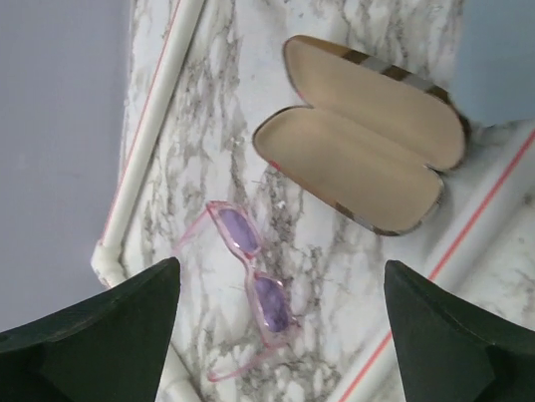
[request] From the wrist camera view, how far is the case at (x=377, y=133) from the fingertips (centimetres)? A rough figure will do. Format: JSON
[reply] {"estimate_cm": 17}
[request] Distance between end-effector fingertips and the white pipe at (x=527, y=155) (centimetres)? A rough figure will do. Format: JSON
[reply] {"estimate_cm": 15}
